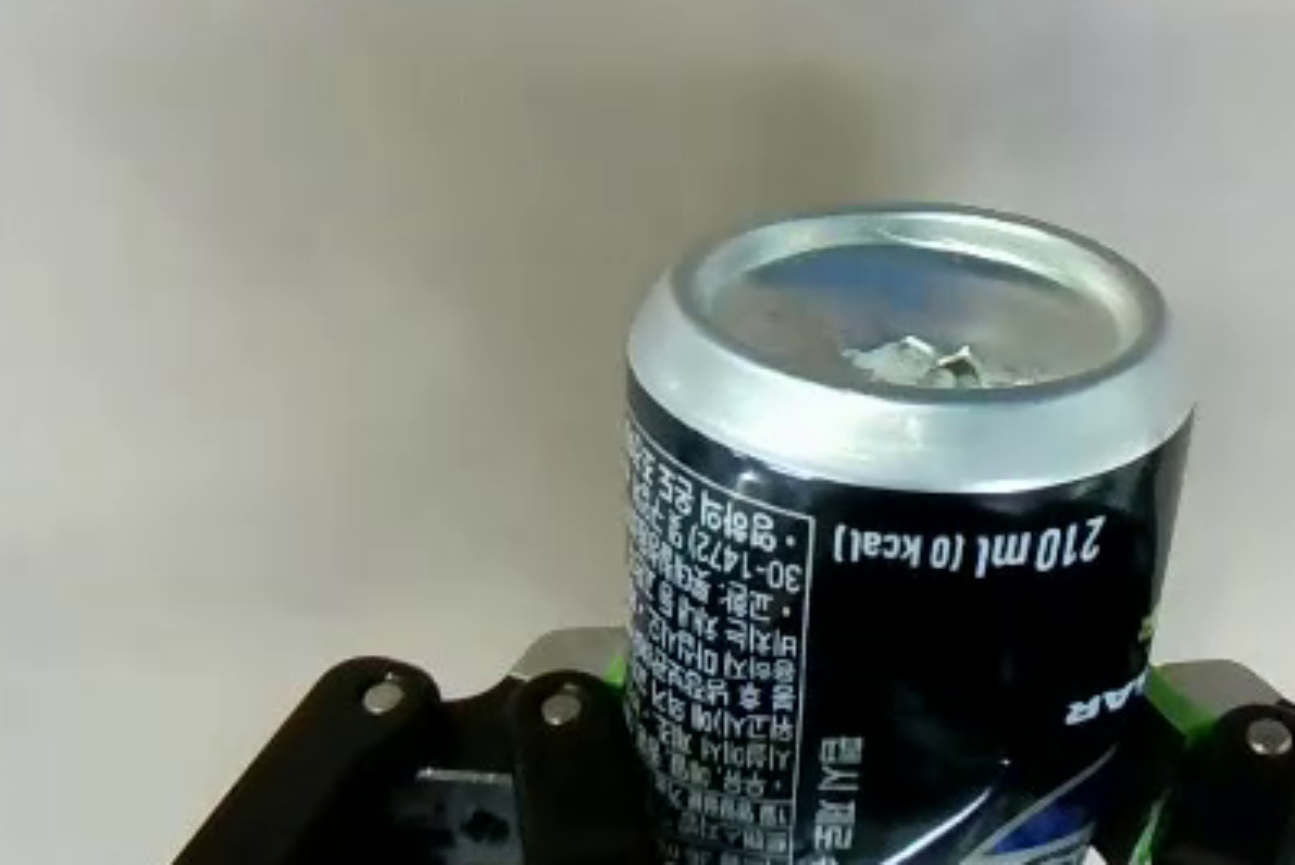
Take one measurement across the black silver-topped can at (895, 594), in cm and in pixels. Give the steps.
True span ≈ 4.6 cm
Endpoints: (634, 594), (1156, 594)
Apparent span = 1156 - 634 = 522 px
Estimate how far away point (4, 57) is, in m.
0.140
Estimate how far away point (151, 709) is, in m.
0.187
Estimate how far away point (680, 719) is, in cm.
10.1
